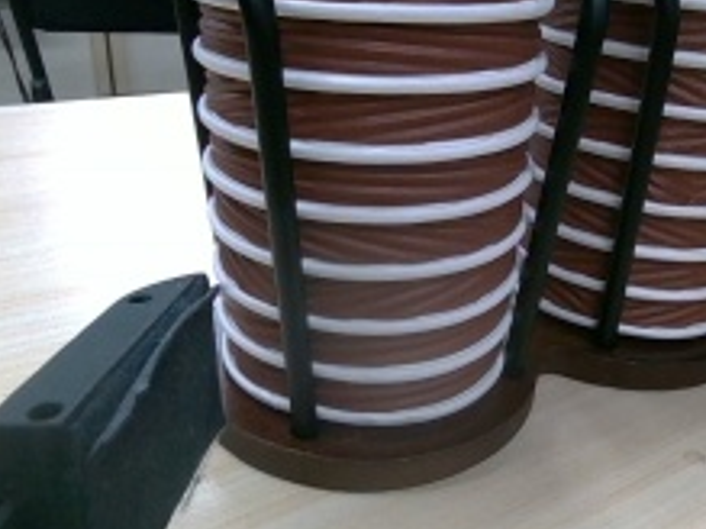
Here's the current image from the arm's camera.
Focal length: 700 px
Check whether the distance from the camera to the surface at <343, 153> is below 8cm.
No
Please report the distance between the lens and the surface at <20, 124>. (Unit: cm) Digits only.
44.8
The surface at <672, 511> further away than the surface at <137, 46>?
No
